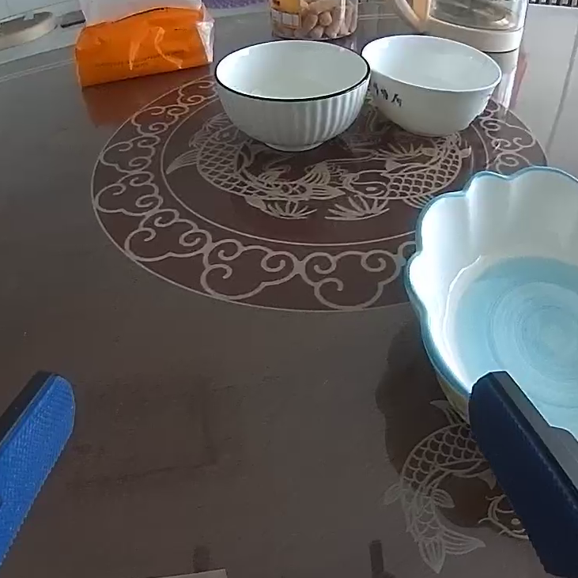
- Any idea how wide the plain white bowl at <277, 73> is, in millimetres? Roughly is fine. Format: JSON
- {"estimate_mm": 100}
- How far into the scene is the plain white bowl at <277, 73>, counting from the camera, in millimetres? Roughly is fine. Format: JSON
- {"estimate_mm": 380}
